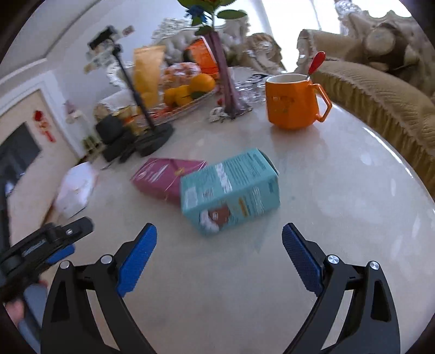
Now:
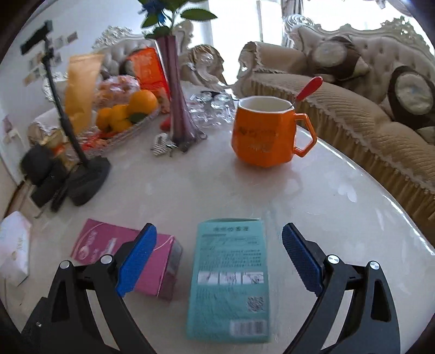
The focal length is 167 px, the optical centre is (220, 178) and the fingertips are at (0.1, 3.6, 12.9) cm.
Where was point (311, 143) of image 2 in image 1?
[327, 109]
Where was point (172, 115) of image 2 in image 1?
[224, 92]
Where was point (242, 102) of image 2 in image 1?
[272, 78]
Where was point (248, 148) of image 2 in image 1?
[275, 113]
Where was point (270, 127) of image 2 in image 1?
[289, 95]
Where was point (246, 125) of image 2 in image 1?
[272, 95]
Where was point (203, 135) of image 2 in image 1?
[250, 108]
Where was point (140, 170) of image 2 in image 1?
[197, 132]
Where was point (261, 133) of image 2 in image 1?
[283, 100]
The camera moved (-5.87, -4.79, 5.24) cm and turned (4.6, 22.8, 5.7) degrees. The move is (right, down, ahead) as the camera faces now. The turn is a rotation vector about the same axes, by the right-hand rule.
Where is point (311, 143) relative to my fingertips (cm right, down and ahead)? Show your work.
In image 1: (327, 109)
Lens distortion: too large to triangulate
Estimated depth ≈ 18.5 cm
Right of the camera ≈ 11.6 cm
Down from the camera ≈ -4.5 cm
Offset = (right, down, depth) - fingertips = (11.6, -4.5, 18.5) - (0.1, 3.6, 12.9) = (11.5, -8.1, 5.6) cm
Would closing now pinch that exact spot? no
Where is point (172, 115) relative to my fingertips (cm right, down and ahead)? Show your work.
In image 1: (224, 92)
Lens distortion: too large to triangulate
Estimated depth ≈ 26.8 cm
Right of the camera ≈ -8.3 cm
Down from the camera ≈ -10.9 cm
Offset = (right, down, depth) - fingertips = (-8.3, -10.9, 26.8) - (0.1, 3.6, 12.9) = (-8.4, -14.5, 13.9) cm
Would closing now pinch that exact spot? no
